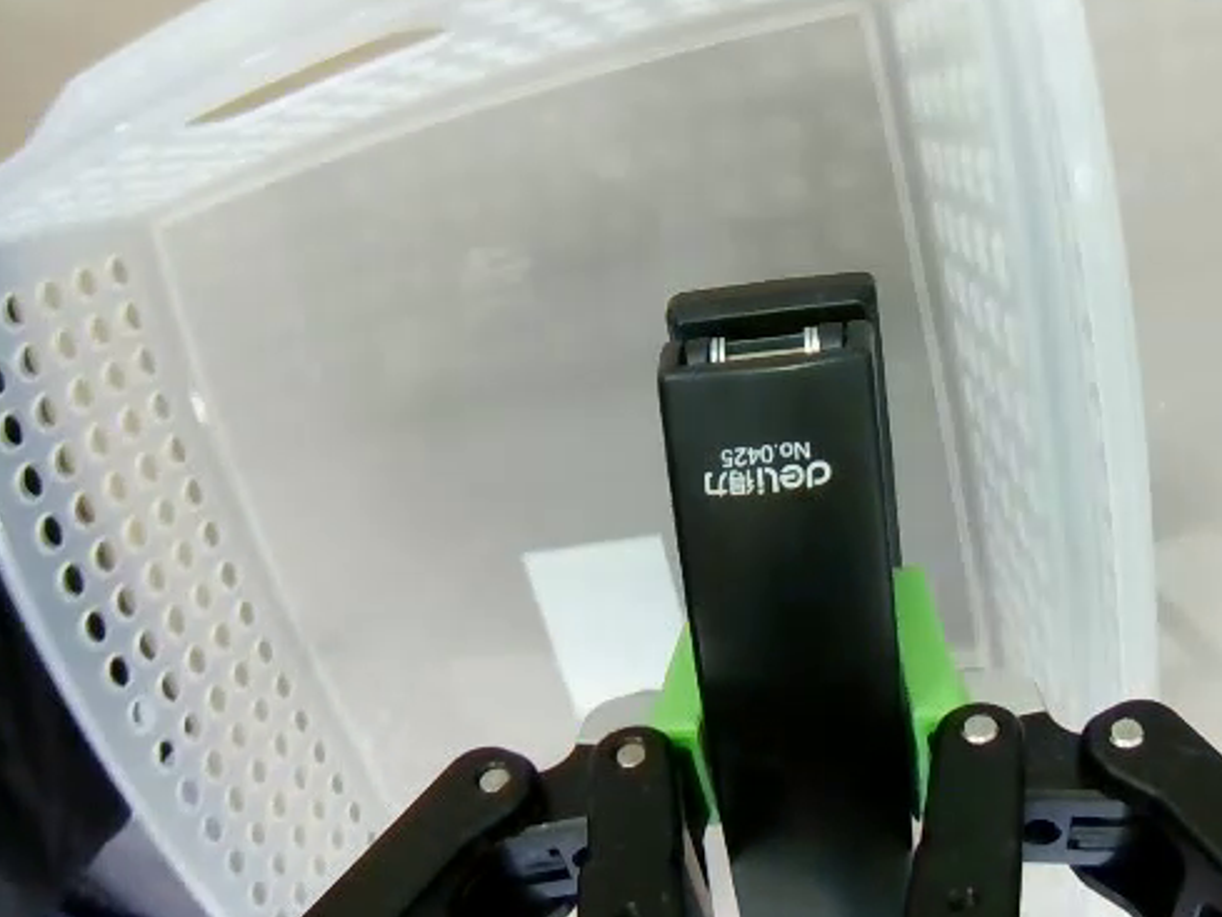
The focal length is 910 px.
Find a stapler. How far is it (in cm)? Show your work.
Pixel: (783, 590)
Endpoints: (690, 622), (894, 603)
Span in pixels = √((894 - 690)² + (622 - 603)²) = 205 px
Physical span ≈ 2.7 cm
Distance from the camera = focal length · physical span / span in pixels = 910 · 2.7 / 205 = 12.0 cm
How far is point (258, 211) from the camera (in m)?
0.191
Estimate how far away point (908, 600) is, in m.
0.137
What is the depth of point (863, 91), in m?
0.174
